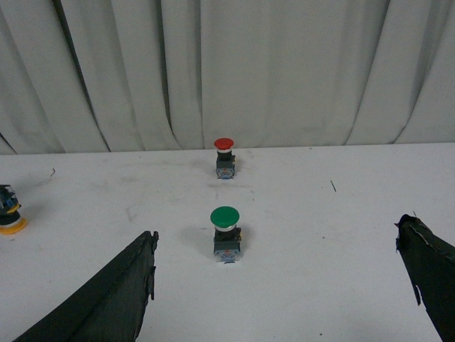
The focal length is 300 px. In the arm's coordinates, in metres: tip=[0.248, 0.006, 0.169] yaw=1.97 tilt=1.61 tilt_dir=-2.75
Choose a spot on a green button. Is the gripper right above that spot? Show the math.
Green button: pixel (224, 217)
Going straight down, the gripper lands: below the picture
Offset right in the picture: about -0.034 m
Offset up in the picture: about 0.233 m
Picture right, in the arm's axes = (cos(yaw), sin(yaw)) = (cos(1.97), sin(1.97)) = (-0.389, 0.921)
Picture up, in the arm's axes = (-sin(yaw), cos(yaw)) = (-0.921, -0.389)
Move = offset right * picture right + offset up * picture up = -0.034 * (-0.389, 0.921) + 0.233 * (-0.921, -0.389) = (-0.201, -0.122) m
New position = tip + move = (0.248, 0.006) + (-0.201, -0.122) = (0.047, -0.116) m
Distance to move = sqrt((-0.201)^2 + (-0.122)^2) = 0.235 m
Lined up (within 0.02 m)? 0.235 >= 0.02, so no
